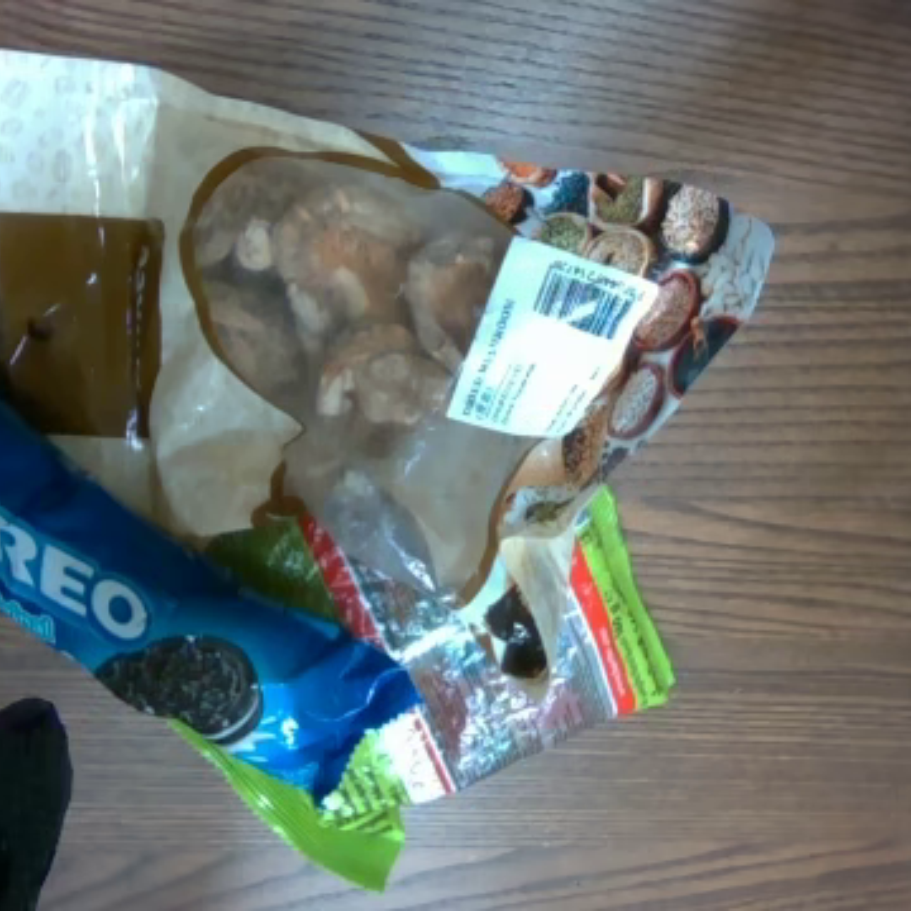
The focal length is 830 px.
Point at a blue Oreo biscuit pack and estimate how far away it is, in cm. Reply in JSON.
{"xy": [213, 659], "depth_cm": 22.9}
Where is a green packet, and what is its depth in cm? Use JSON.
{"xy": [489, 719], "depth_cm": 29.1}
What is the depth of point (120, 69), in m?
0.244
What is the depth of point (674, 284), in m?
0.201
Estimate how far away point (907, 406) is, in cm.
32.1
